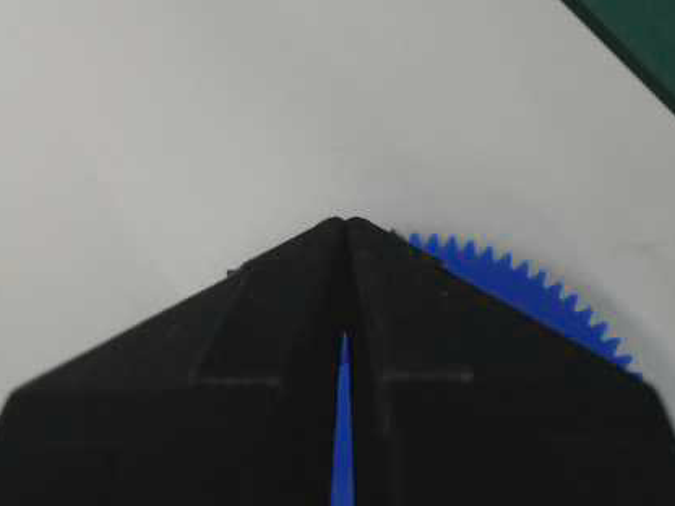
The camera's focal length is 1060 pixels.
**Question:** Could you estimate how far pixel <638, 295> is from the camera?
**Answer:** 280mm

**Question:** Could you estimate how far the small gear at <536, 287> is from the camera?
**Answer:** 282mm

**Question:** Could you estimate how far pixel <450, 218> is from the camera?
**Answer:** 295mm

